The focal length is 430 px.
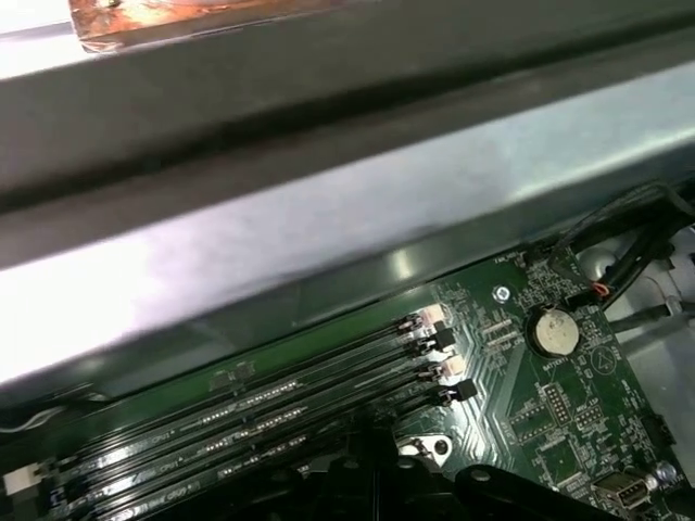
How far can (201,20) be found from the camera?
219mm

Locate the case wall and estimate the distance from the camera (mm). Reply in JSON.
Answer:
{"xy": [327, 217], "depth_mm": 29}

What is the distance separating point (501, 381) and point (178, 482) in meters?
0.133

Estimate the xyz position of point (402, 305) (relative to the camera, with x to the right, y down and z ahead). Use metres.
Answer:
(0.024, 0.017, 0.182)

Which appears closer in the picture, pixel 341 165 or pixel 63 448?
pixel 341 165

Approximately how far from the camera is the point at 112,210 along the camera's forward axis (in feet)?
0.089

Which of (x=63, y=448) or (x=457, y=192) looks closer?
(x=457, y=192)

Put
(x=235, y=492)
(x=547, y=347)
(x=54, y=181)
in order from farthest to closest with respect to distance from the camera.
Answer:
1. (x=547, y=347)
2. (x=235, y=492)
3. (x=54, y=181)

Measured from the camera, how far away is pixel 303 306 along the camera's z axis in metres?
0.137

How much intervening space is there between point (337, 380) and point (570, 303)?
11.2 centimetres

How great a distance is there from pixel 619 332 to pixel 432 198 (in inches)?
9.05

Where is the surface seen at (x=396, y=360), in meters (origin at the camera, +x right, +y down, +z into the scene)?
(0.021, 0.038, 0.175)

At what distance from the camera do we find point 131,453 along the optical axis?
15.5cm

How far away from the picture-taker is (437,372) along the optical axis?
0.168 m

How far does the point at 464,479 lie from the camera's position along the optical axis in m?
0.088

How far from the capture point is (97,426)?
156 mm

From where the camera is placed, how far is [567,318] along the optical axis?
18.7cm

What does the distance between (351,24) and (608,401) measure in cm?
20.9
